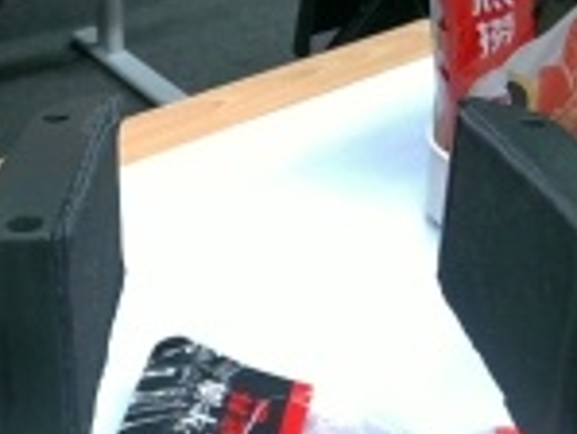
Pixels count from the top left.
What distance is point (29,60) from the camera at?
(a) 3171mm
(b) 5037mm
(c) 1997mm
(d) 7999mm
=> (c) 1997mm
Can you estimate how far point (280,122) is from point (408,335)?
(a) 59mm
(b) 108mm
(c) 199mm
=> (c) 199mm
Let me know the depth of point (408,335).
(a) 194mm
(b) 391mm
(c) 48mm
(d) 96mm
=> (b) 391mm
